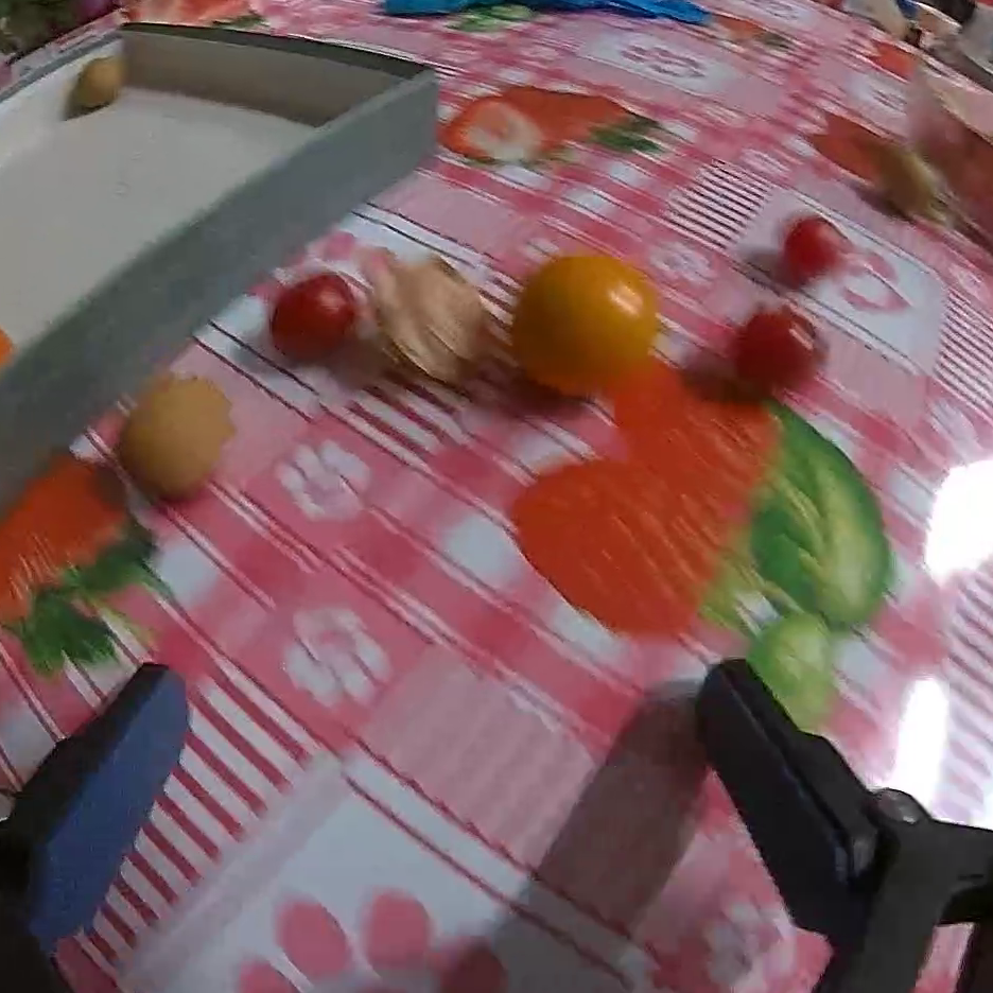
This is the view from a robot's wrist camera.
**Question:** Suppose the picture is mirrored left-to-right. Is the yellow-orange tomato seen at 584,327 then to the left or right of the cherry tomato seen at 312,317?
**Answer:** left

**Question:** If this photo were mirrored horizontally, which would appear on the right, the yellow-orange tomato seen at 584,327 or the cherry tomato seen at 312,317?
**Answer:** the cherry tomato

